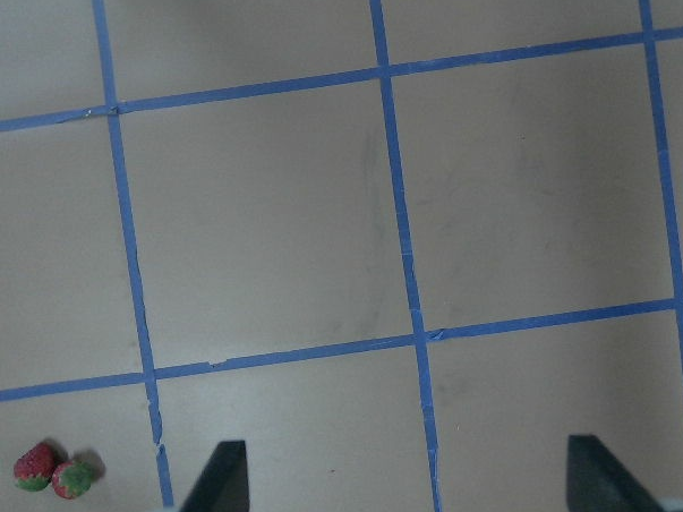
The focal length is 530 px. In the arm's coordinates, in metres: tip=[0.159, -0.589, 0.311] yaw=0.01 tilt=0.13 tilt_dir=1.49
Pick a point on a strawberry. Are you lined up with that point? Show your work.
Strawberry: at (74, 475)
Going straight down, the gripper lands at: (378, 335)
Gap right in the image ~ -0.264 m
Gap up in the image ~ -0.111 m
Image right, in the arm's axes = (cos(yaw), sin(yaw)) = (cos(0.01), sin(0.01)) = (1.000, 0.010)
Image up, in the arm's axes = (-sin(yaw), cos(yaw)) = (-0.010, 1.000)
Move = gap right * image right + gap up * image up = -0.264 * (1.000, 0.010) + (-0.111) * (-0.010, 1.000) = (-0.263, -0.114) m
Goal = tip + move = (0.159, -0.589) + (-0.263, -0.114) = (-0.104, -0.703) m
Distance to move = sqrt((-0.263)**2 + (-0.114)**2) = 0.287 m
Lined up (within 0.02 m)? 0.287 >= 0.02, so no
